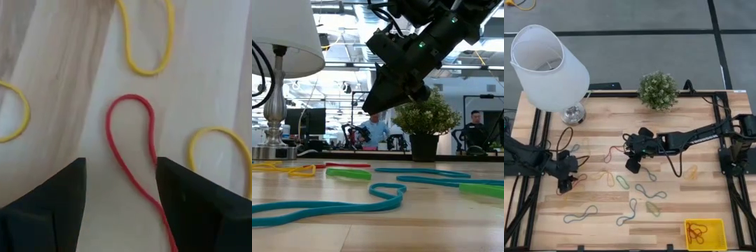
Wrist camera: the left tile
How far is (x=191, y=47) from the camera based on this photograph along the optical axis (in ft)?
0.48

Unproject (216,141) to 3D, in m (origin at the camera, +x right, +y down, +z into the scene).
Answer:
(0.053, 0.009, 0.140)

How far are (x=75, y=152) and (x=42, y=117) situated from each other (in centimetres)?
2.6

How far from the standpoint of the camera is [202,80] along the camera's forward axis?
0.473ft

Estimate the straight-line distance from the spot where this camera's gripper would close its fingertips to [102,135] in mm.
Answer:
24

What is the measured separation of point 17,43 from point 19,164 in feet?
0.22

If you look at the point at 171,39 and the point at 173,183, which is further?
the point at 171,39

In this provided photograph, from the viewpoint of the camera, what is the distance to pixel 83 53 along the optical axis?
0.13 metres

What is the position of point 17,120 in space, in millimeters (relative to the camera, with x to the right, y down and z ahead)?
(-57, -3, 113)

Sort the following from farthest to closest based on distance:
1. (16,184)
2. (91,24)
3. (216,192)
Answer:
(91,24) > (16,184) > (216,192)

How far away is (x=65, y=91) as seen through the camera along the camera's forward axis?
0.12m

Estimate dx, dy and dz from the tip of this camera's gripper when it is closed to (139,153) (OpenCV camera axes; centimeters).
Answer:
(0.8, -0.5, 1.7)

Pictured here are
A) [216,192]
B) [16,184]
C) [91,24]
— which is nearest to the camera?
[216,192]

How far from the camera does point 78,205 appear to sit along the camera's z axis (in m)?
0.08

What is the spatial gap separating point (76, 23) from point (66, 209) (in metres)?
0.11

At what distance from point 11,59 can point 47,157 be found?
0.06 meters

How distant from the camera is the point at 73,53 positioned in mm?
126

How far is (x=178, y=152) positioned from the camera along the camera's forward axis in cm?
13.3

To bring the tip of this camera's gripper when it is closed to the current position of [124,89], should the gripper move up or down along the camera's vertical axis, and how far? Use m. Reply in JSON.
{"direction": "up", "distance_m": 0.041}

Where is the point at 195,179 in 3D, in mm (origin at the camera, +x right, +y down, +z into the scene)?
(24, 19, 82)

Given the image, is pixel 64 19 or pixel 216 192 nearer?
pixel 216 192

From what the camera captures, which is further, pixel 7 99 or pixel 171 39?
pixel 171 39

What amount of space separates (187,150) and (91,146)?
56 millimetres

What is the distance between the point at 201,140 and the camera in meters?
0.14

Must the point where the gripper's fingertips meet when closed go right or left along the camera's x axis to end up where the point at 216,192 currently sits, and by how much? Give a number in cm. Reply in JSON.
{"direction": "right", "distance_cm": 2.9}

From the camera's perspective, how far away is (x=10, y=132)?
111 millimetres

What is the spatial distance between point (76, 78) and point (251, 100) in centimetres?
11.0
